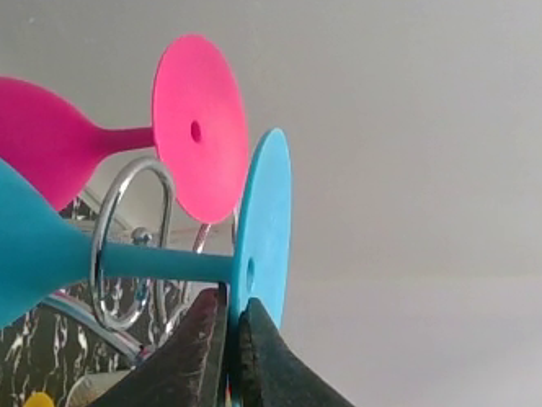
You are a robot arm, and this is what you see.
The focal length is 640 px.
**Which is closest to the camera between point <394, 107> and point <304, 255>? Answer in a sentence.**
In the depth comparison of point <394, 107> and point <304, 255>, the closer one is point <394, 107>.

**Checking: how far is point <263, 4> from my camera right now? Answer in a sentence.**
The z-distance from the camera to point <263, 4> is 0.57 meters.

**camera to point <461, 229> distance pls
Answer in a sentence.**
Looking through the camera, point <461, 229> is about 0.97 meters away.

